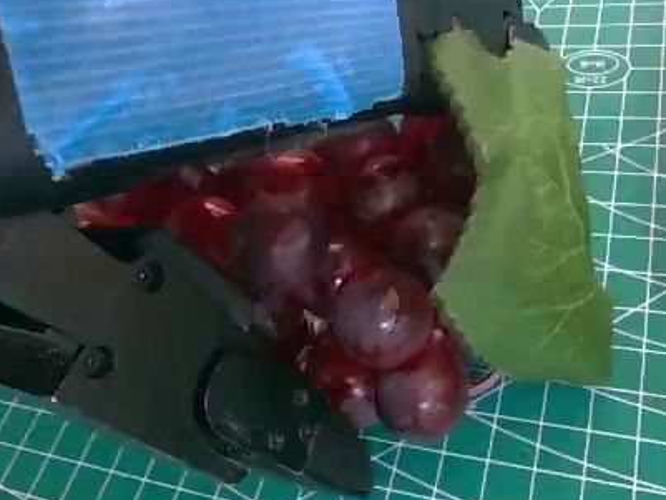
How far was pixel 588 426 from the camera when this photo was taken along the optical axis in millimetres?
149

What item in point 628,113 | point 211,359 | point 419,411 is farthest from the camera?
point 628,113

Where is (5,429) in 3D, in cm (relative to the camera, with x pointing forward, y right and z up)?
(21.7, -10.2, -5.6)

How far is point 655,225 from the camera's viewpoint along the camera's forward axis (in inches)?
6.69

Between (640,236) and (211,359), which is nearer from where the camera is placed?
(211,359)

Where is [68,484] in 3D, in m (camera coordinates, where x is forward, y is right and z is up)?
(0.197, -0.075, -0.067)

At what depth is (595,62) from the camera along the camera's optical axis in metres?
0.208

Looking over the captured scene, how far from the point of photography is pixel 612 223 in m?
0.175

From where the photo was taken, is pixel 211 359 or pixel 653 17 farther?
pixel 653 17

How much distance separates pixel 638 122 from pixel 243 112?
15.8 cm

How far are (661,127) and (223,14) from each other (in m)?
0.161

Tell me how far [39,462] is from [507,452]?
0.458 ft

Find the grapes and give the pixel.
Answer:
(359,281)

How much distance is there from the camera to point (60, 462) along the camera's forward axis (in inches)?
7.97

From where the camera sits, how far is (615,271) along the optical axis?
0.167 meters

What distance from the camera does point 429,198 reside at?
138 mm

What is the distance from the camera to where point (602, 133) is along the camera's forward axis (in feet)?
0.629

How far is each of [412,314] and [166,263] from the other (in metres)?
0.057
